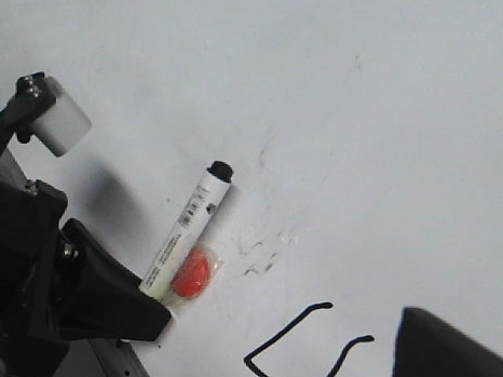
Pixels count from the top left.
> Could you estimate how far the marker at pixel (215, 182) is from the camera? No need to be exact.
0.30 m
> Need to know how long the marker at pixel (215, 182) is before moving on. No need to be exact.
0.09 m
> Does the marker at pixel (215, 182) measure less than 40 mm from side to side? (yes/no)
Yes
